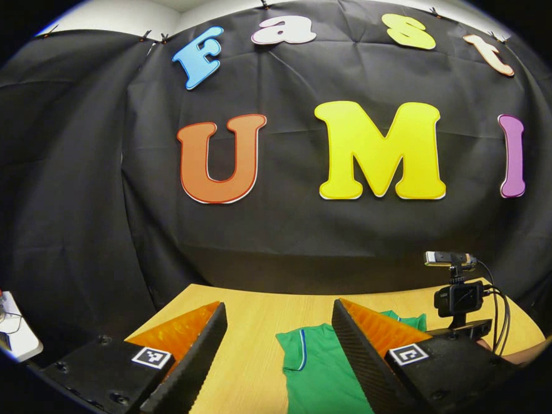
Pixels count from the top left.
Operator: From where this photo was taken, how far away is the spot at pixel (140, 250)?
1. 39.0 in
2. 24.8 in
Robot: 2.
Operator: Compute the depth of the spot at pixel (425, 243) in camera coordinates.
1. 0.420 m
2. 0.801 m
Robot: 1.
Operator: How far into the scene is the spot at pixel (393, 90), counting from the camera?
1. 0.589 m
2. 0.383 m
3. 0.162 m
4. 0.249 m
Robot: 2.
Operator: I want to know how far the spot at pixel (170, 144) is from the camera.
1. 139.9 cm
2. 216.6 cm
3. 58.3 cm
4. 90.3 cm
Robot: 3.
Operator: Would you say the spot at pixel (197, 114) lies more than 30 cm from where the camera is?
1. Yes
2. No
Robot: 1.
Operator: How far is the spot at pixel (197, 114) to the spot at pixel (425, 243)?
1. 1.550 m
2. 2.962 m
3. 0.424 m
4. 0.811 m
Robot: 4.
